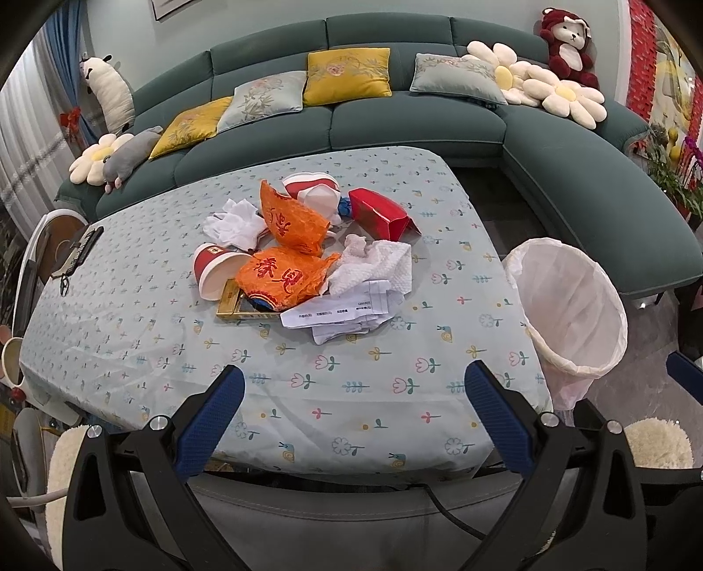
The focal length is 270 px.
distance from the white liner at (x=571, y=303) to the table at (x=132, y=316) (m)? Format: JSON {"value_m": 0.788}
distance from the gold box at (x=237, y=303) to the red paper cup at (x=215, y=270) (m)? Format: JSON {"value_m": 0.051}
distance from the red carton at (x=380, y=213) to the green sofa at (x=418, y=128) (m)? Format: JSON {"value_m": 0.770}
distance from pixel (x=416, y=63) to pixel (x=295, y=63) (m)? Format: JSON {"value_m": 0.636}
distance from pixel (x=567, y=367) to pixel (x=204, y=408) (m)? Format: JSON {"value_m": 0.364}
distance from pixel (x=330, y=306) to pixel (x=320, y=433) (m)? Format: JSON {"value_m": 0.124}
